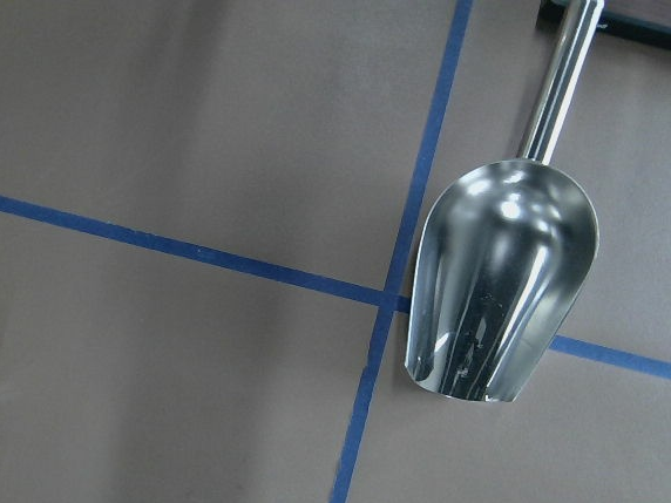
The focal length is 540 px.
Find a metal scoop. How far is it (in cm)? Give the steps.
Position in the image: (501, 276)
Opposite edges: (467, 174), (597, 233)
Size in the image = sqrt((597 - 467)**2 + (233 - 174)**2) = 143 px
Physical size ~ 8.0 cm
Distance from the camera = focal length * physical size / size in the image = 540 * 8.0 / 143 = 30.2 cm
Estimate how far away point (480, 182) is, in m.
0.308
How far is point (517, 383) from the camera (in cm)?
32.2
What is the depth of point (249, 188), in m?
0.353
